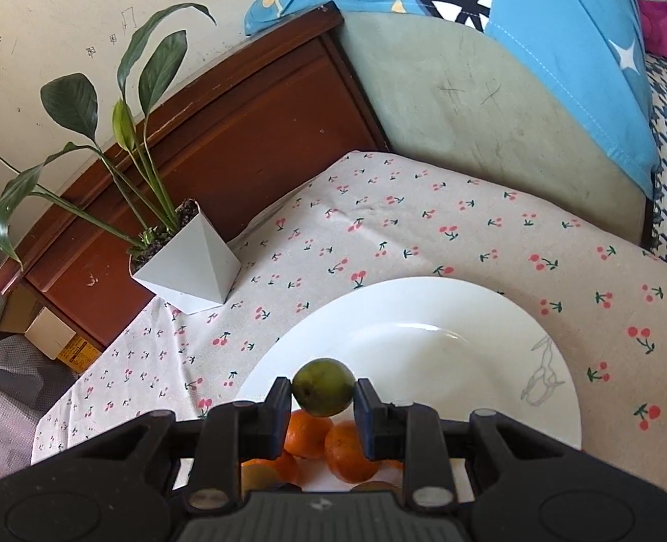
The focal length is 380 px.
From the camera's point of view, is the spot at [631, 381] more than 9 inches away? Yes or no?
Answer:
No
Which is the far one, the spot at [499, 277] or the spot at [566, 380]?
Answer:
The spot at [499, 277]
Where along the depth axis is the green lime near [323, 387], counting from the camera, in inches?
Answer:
5.4 inches
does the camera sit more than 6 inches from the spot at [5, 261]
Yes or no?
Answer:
Yes
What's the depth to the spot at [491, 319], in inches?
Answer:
7.5 inches
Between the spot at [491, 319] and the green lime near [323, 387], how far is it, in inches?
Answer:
4.1 inches
